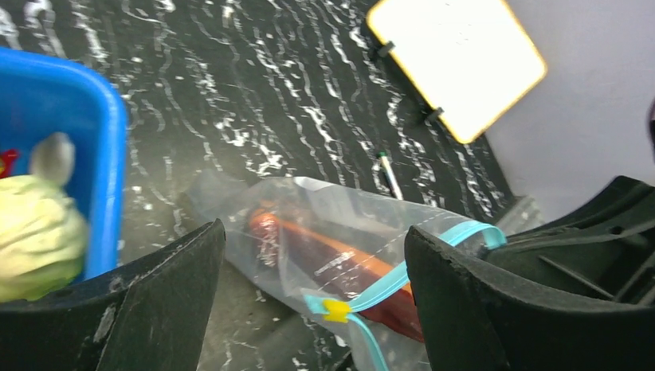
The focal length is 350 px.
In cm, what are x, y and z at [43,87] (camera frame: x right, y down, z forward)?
(-20.8, -7.1, 24.3)

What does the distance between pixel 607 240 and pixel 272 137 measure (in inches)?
14.35

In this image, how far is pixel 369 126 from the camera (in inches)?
22.29

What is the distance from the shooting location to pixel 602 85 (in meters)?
0.606

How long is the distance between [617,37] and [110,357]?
0.772 m

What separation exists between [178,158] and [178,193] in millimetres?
42

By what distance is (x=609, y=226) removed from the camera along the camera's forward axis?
0.749 ft

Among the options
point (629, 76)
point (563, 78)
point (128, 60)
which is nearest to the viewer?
point (128, 60)

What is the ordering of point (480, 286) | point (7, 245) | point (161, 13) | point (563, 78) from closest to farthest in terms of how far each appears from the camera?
point (480, 286) → point (7, 245) → point (161, 13) → point (563, 78)

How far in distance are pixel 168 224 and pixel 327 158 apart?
0.234 m

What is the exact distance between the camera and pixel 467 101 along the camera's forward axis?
63.4 centimetres

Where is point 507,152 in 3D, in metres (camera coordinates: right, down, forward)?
(0.397, -0.073, 0.767)

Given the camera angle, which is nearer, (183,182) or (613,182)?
(613,182)

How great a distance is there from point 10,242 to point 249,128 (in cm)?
27.7

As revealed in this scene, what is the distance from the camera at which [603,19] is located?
1.883 feet

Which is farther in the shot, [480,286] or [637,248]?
[637,248]

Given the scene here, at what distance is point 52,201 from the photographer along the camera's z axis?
9.60 inches

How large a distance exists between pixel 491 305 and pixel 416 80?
0.592m

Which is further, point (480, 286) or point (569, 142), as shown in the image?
point (569, 142)

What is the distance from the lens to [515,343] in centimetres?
6.5

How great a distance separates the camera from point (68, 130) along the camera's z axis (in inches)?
11.28

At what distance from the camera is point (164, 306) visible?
0.093 meters

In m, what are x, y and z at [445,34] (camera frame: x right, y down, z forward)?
(0.206, -0.263, 0.603)
